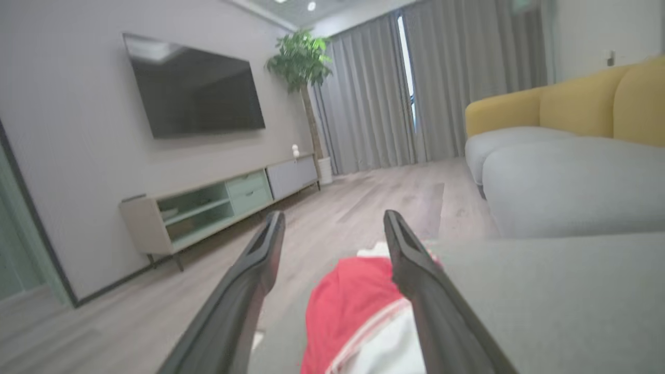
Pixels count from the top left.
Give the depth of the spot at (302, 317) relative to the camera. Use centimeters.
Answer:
37.4 centimeters
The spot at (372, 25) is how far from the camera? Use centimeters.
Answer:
342.8 centimeters
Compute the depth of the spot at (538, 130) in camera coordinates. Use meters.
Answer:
1.775 meters
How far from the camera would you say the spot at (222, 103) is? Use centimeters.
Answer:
230.7 centimeters
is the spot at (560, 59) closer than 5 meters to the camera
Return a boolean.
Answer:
true
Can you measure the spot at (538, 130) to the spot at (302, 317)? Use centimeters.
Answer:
216.8 centimeters
